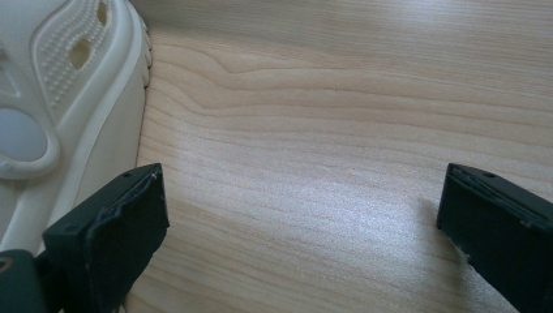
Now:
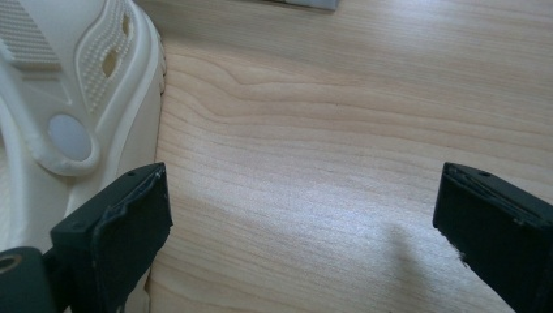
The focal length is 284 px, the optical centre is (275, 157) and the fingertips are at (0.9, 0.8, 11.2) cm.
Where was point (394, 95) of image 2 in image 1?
[401, 77]
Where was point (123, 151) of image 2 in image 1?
[92, 150]
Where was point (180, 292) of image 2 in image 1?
[159, 306]
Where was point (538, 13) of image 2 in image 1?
out of view
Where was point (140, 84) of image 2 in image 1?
[117, 76]
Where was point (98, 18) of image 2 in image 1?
[65, 4]
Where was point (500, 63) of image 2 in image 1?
[527, 34]
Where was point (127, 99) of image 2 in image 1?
[101, 93]
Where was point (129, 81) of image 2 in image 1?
[105, 73]
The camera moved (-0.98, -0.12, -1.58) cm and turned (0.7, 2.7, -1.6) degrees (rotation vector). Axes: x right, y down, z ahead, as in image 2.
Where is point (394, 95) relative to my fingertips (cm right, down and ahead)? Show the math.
Same point in image 1: (401, 77)
Lens distortion: small
With the camera's turn undone = (401, 77) rotated by (-0.7, -2.7, 1.6) degrees = (387, 86)
Parallax in y = 86 - 95 = -9 px, too small to triangulate
Depth ≈ 15.1 cm
Right of the camera = (x - centre x) * depth / focal length = (394 - 275) * 15.1 / 284 = 6.3 cm
Down from the camera = (y - centre y) * depth / focal length = (95 - 157) * 15.1 / 284 = -3.3 cm
From the fingertips = (right, down, depth) - fingertips = (6.3, -3.3, 15.1) - (0.9, 0.8, 11.2) = (5.4, -4.1, 3.9) cm
If I closed now, would that point be between the fingertips? no
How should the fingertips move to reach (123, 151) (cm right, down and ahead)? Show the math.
Same point in image 1: (92, 150)
Lens distortion: small
With the camera's turn undone = (92, 150) rotated by (-0.7, -2.7, 1.6) degrees = (73, 148)
Parallax in x = 73 - 123 = -50 px
Pixels from centre = 73 - 275 = -202 px
Depth = (focal length * move right - pixels from centre * move ahead) / parallax = (284 * (-0.98) - (-202) * (-1.58)) / (-50) = (-278.32 - 319.16) / (-50) = -597.48 / (-50) = 11.9 cm
Right of the camera = (x - centre x) * depth / focal length = (123 - 275) * 11.9 / 284 = -6.4 cm
Down from the camera = (y - centre y) * depth / focal length = (151 - 157) * 11.9 / 284 = -0.3 cm
From the fingertips = (right, down, depth) - fingertips = (-6.4, -0.3, 11.9) - (0.9, 0.8, 11.2) = (-7.3, -1.1, 0.7) cm
If I closed now, would that point be between the fingertips? no
